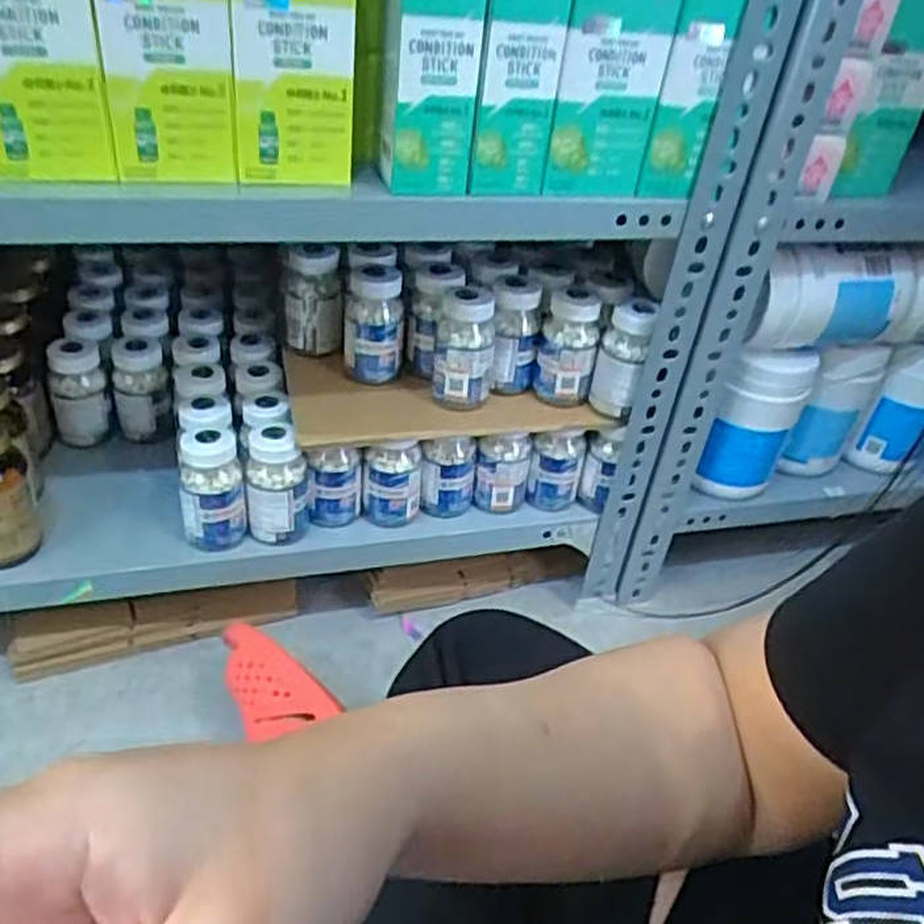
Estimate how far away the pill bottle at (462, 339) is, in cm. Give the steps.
Edges: (469, 284), (458, 409)
Actual size ≈ 10.5 cm
Size in the image = √((469 - 458)² + (409 - 284)²) = 125 px
Focal length ≈ 810 px
Distance from the camera = focal length × actual size / size in the image = 810 × 10.5 / 125 = 68.0 cm
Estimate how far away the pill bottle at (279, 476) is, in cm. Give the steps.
Edges: (271, 423), (279, 545)
Actual size ≈ 10.2 cm
Size in the image = √((279 - 271)² + (545 - 423)²) = 122 px
Distance from the camera = focal length × actual size / size in the image = 810 × 10.2 / 122 = 67.7 cm
